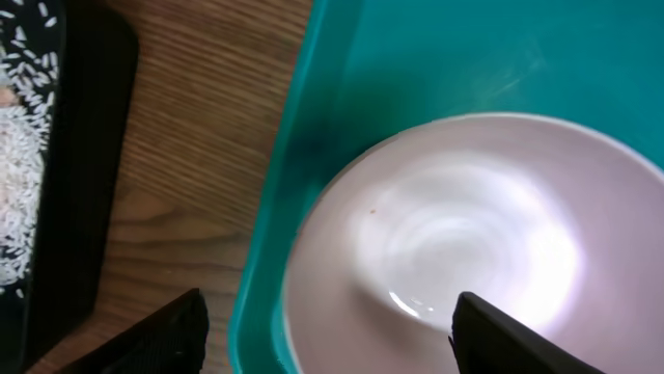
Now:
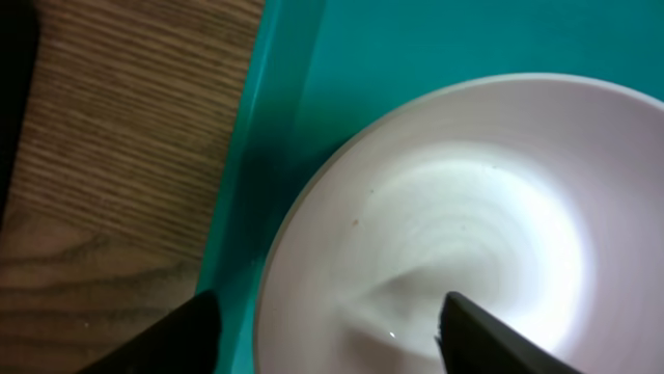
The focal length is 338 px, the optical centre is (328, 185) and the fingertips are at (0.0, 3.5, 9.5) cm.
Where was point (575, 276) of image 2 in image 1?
[564, 267]
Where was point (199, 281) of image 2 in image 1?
[250, 249]
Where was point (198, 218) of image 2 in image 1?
[250, 199]
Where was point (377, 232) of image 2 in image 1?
[390, 220]
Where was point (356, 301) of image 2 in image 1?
[366, 269]
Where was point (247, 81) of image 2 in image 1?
[291, 86]
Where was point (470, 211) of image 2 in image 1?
[470, 208]
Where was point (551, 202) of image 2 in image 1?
[546, 205]
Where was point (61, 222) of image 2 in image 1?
[152, 196]
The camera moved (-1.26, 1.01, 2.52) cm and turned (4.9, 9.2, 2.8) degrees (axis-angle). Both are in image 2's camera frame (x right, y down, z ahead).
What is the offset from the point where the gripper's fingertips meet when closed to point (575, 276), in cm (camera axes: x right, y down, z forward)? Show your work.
Match in image 1: (564, 267)
Lens distortion: small
Corrected for the turn = (564, 267) rotated by (-4.9, -9.2, -2.8) degrees = (499, 280)
Disparity in x = 499 − 575 = -76 px
Pixels from centre = 499 − 328 = 171 px
Depth = (focal length × move right − pixels from centre × move ahead) ÷ disparity = (338 × (-1.26) − 171 × 2.52) ÷ (-76) = (-425.88 − 430.92) ÷ (-76) = -856.8 ÷ (-76) = 11.3 cm
Right of the camera ≈ 8.4 cm
Down from the camera ≈ 3.1 cm
Offset = (right, down, depth) − fingertips = (8.4, 3.1, 11.3) − (0.0, 3.5, 9.5) = (8.4, -0.4, 1.8) cm
Would closing now pinch that exact spot? no
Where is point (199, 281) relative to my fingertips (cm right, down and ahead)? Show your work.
Match in image 1: (250, 249)
Lens distortion: small
Corrected for the turn = (250, 249) rotated by (-4.9, -9.2, -2.8) degrees = (192, 289)
Disparity in y = 289 − 281 = 8 px, too small to triangulate
Estimated depth ≈ 12.1 cm
Right of the camera = (x − centre x) × depth ÷ focal length = (199 − 328) × 12.1 ÷ 338 = -4.6 cm
Down from the camera = (y − centre y) × depth ÷ focal length = (281 − 185) × 12.1 ÷ 338 = 3.4 cm
Offset = (right, down, depth) − fingertips = (-4.6, 3.4, 12.1) − (0.0, 3.5, 9.5) = (-4.6, -0.1, 2.6) cm
Would closing now pinch that exact spot? no
